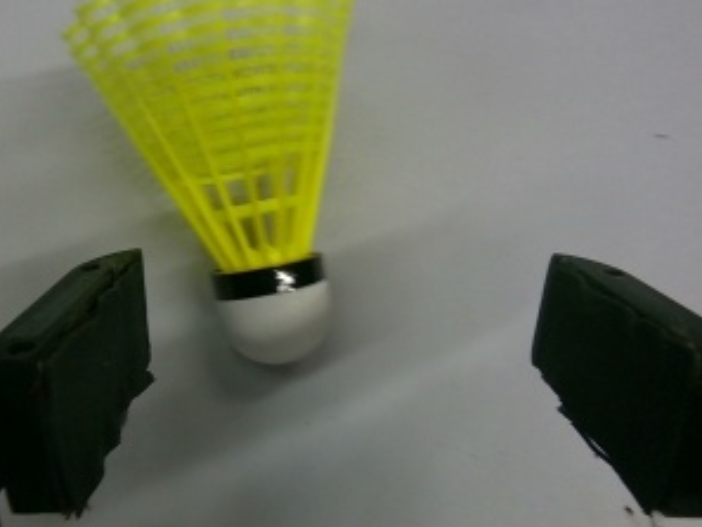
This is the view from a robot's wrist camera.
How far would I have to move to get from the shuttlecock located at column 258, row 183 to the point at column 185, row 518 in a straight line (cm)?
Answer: 7.9
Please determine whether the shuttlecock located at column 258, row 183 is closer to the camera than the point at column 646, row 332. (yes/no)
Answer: No
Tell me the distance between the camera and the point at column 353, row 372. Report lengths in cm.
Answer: 13.5
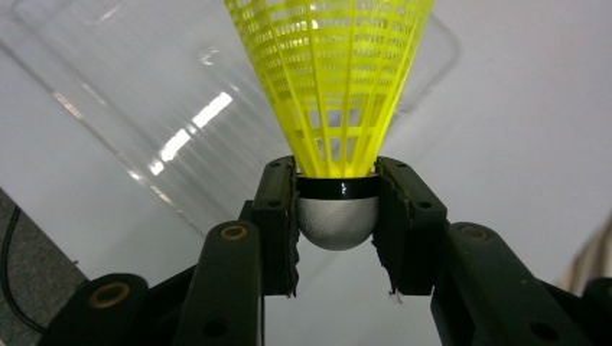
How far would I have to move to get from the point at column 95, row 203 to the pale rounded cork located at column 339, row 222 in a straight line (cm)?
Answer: 19.3
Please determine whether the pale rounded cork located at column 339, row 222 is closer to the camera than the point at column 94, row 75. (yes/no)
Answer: Yes
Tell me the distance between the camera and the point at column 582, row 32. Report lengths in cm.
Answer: 25.4
